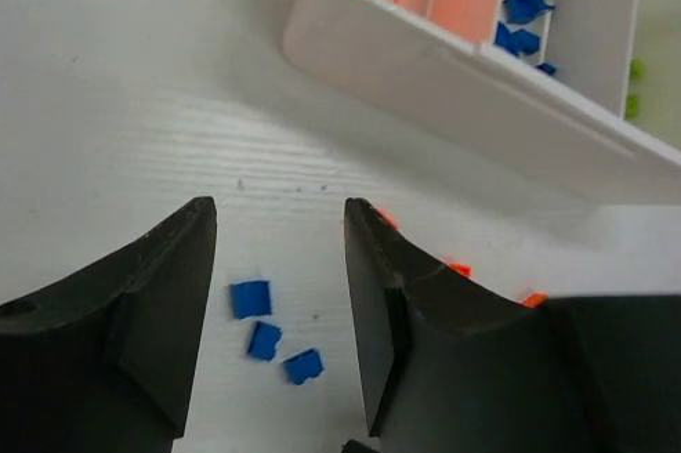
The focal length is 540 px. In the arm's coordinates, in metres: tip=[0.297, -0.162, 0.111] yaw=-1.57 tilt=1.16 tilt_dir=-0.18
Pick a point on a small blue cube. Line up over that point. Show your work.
Small blue cube: at (307, 366)
Spot straight below the gripper: (205, 237)
Error right in the picture ≈ 0.049 m
Error up in the picture ≈ -0.058 m
Picture right, in the arm's axes = (cos(yaw), sin(yaw)) = (cos(-1.57), sin(-1.57)) = (0.001, -1.000)
Picture up, in the arm's axes = (-sin(yaw), cos(yaw)) = (1.000, 0.001)
Move = error right × picture right + error up × picture up = 0.049 × (0.001, -1.000) + (-0.058) × (1.000, 0.001) = (-0.058, -0.049) m
Goal = tip + move = (0.297, -0.162) + (-0.058, -0.049) = (0.239, -0.211) m
Distance to move = √((-0.058)² + (-0.049)²) = 0.076 m
Lined up before moving (within 0.02 m)? 0.076 ≥ 0.02, so no
